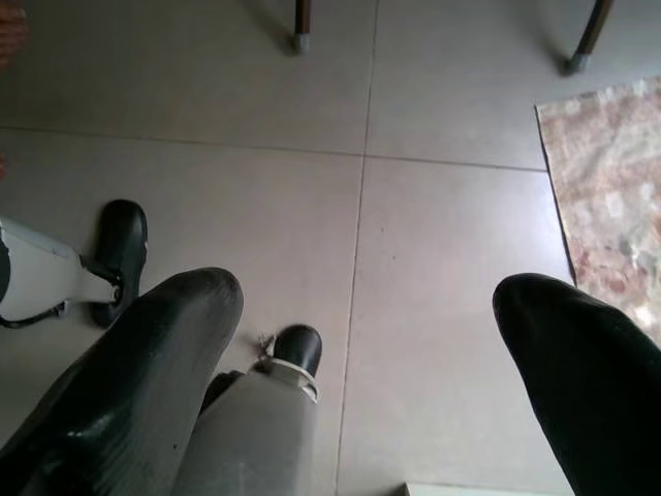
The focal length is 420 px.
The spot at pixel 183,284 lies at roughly 8 centimetres from the camera.
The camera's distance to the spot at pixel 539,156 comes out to 64 centimetres.
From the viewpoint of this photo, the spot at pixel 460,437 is 62 centimetres away.
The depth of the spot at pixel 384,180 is 64 centimetres.
